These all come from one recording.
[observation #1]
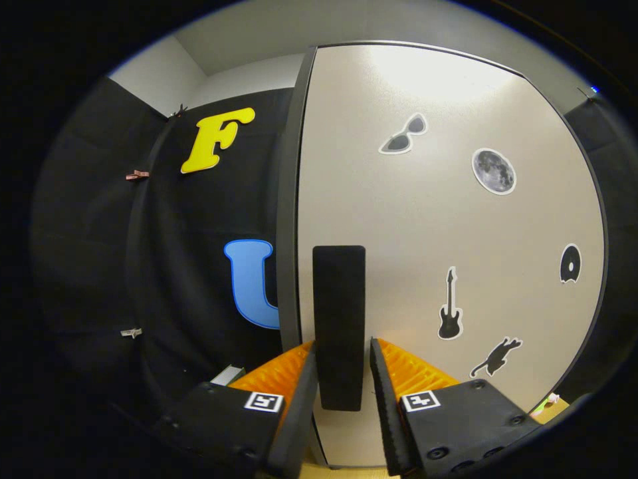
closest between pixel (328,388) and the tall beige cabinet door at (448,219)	pixel (328,388)
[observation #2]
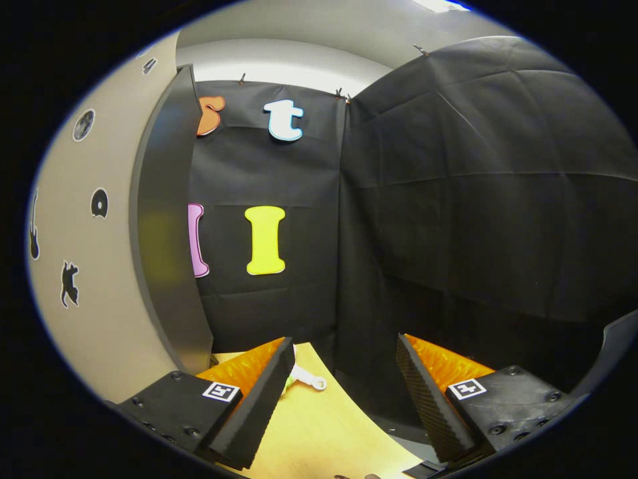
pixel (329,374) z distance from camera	52.6 cm
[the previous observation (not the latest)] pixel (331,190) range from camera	15.8 cm
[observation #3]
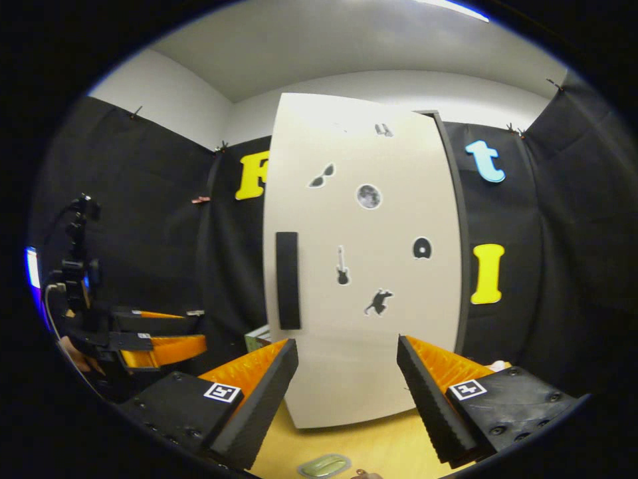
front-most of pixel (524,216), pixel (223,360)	pixel (524,216)
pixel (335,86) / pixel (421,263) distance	173.7 cm
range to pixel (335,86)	128.7 cm
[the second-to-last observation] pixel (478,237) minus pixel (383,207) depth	-29.0 cm
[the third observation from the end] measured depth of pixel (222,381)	38.6 cm
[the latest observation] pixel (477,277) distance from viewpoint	69.4 cm
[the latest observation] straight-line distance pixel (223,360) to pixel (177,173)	123.4 cm
